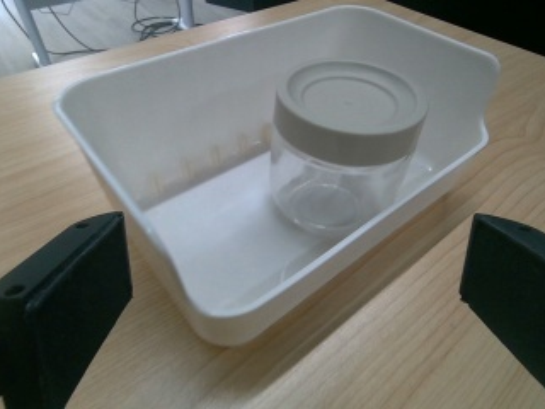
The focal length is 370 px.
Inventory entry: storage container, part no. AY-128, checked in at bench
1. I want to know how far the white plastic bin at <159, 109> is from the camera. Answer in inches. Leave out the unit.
9.0
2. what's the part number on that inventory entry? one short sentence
The part number is AY-128.
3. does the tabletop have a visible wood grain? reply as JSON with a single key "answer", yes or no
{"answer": "yes"}
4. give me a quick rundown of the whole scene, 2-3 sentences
A white open-topped plastic bin sits on a light wood-grain table, with a lidded transparent jar inside it. Dark gripper fingers show at the left and right edges. Some cables are visible on the floor in the background.
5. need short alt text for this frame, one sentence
A clear jar with a grey lid sits inside a white plastic bin on a light wooden table.
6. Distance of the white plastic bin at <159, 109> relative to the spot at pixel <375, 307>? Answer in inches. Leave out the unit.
6.9
